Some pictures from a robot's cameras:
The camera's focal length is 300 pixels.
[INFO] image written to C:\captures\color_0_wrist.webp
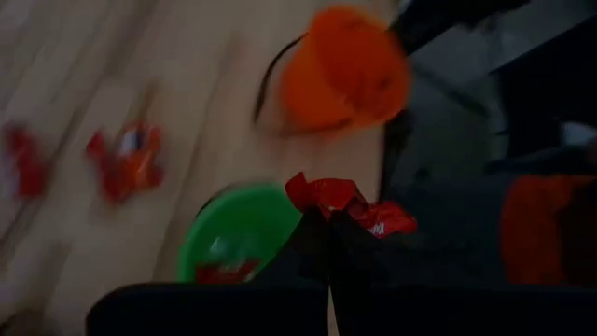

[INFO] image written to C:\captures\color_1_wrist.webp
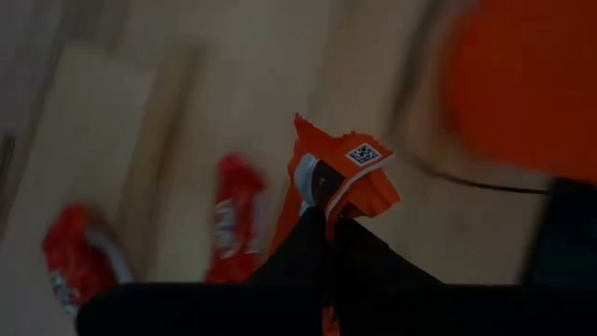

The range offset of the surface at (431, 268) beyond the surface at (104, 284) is 13 cm.
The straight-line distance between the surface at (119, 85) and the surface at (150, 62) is 2 cm.
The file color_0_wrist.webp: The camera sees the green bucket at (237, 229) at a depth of 40 cm.
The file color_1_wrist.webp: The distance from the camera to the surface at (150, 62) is 17 cm.
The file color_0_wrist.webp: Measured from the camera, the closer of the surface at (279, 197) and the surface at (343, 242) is the surface at (343, 242).
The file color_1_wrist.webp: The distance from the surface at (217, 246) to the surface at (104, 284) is 6 cm.
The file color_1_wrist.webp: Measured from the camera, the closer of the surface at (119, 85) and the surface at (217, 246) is the surface at (119, 85).
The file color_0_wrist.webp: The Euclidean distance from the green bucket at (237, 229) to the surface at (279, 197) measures 10 cm.
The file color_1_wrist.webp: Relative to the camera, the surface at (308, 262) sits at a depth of 7 cm.
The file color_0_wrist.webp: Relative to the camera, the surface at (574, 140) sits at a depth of 115 cm.
